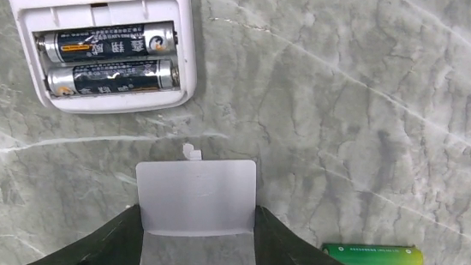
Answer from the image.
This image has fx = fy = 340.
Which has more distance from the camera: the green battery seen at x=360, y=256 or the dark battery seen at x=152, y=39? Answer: green battery
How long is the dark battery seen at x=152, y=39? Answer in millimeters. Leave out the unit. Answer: 45
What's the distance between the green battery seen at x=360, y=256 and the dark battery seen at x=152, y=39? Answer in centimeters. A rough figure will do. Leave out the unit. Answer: 13
